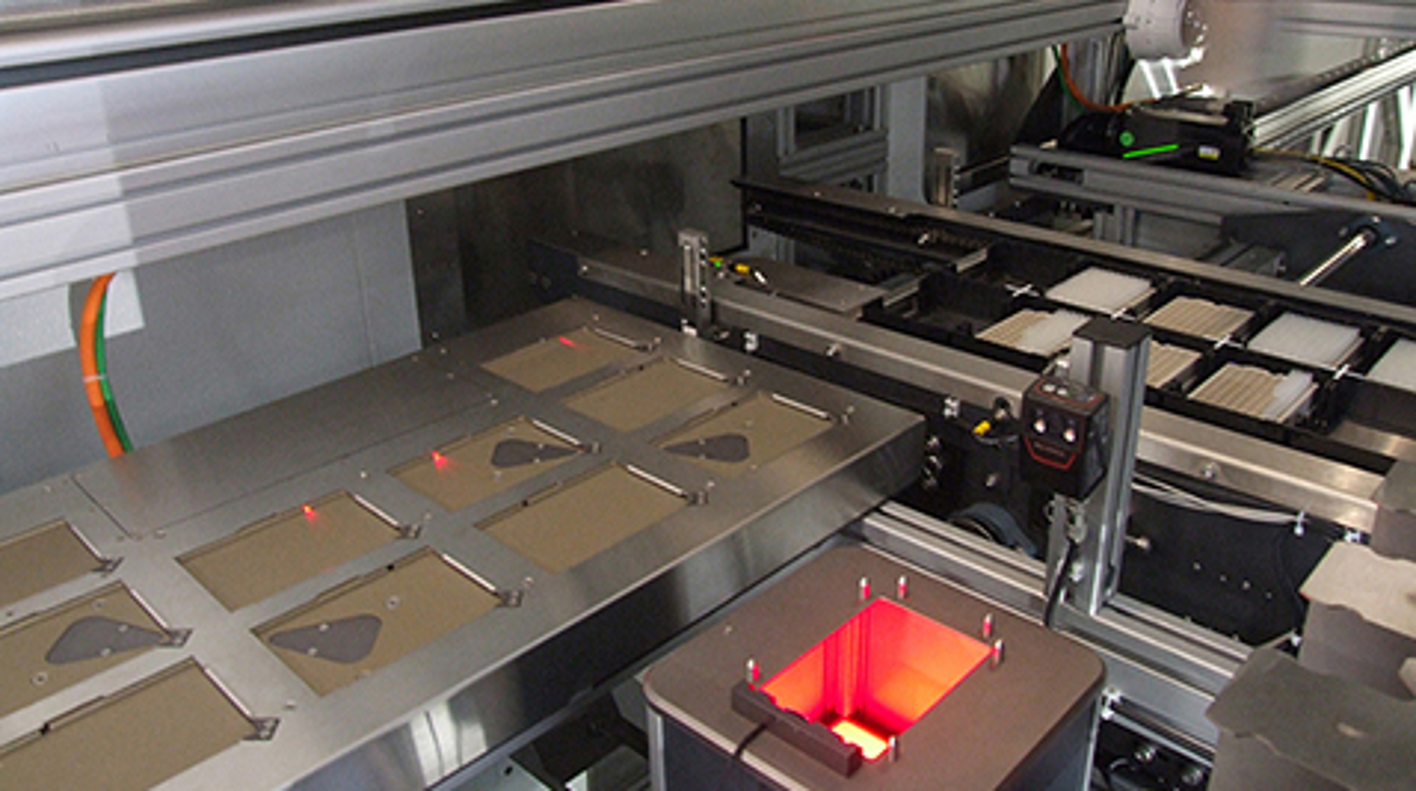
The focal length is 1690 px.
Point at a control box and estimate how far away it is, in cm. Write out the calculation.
Position in the image: (1064, 436)
Endpoints: (1059, 377), (1067, 496)
Span in pixels = √((1067 - 1059)² + (496 - 377)²) = 119 px
Real span ≈ 6.8 cm
Depth = focal length × real span / span in pixels = 1690 × 6.8 / 119 = 96.6 cm
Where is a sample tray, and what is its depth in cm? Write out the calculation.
Position in the image: (377, 620)
Endpoints: (279, 656), (481, 582)
Span in pixels = √((481 - 279)² + (656 - 582)²) = 215 px
Real span ≈ 12.2 cm
Depth = focal length × real span / span in pixels = 1690 × 12.2 / 215 = 95.9 cm
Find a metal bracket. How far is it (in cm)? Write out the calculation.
Position in the image: (1112, 496)
Endpoints: (1085, 608), (1121, 324)
Span in pixels = √((1121 - 1085)² + (608 - 324)²) = 286 px
Real span ≈ 16.8 cm
Depth = focal length × real span / span in pixels = 1690 × 16.8 / 286 = 99.3 cm
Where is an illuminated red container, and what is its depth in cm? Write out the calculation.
Position in the image: (878, 673)
Endpoints: (777, 703), (987, 647)
Span in pixels = √((987 - 777)² + (703 - 647)²) = 217 px
Real span ≈ 12.5 cm
Depth = focal length × real span / span in pixels = 1690 × 12.5 / 217 = 97.4 cm
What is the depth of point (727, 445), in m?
1.124
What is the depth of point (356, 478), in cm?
108.2
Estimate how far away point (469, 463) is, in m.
1.105
